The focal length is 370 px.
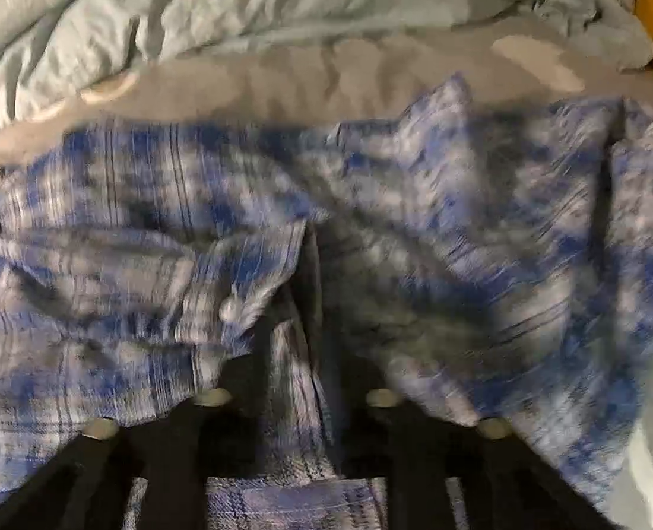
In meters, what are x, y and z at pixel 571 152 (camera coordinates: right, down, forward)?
(0.155, -0.065, 0.183)

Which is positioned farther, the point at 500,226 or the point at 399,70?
the point at 399,70

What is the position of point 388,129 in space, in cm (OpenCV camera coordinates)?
(4.0, -8.5, 21.8)

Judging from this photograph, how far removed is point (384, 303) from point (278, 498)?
0.287 ft

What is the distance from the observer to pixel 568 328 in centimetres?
12.4

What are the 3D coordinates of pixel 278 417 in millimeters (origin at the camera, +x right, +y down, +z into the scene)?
(-16, 54, 120)

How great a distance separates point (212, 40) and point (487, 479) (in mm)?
380

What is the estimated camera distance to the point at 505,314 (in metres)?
0.131

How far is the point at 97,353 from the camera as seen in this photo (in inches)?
5.68

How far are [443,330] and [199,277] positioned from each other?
11.0 centimetres

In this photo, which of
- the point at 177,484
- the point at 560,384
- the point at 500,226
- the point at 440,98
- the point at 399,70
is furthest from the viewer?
the point at 399,70

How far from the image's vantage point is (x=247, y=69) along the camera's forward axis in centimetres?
28.1

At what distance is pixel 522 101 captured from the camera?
243 millimetres

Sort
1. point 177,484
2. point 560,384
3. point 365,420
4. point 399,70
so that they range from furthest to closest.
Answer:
1. point 399,70
2. point 560,384
3. point 365,420
4. point 177,484

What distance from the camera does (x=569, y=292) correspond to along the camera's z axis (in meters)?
0.125

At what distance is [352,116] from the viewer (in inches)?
9.30

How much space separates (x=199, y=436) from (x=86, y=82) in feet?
1.268

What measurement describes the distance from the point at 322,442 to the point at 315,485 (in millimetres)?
17

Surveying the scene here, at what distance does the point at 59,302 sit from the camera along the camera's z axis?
0.159 meters

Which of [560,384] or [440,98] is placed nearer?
[560,384]

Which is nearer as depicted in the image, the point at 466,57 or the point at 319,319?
the point at 319,319

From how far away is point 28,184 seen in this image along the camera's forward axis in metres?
0.175

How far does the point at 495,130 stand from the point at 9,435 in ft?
1.122
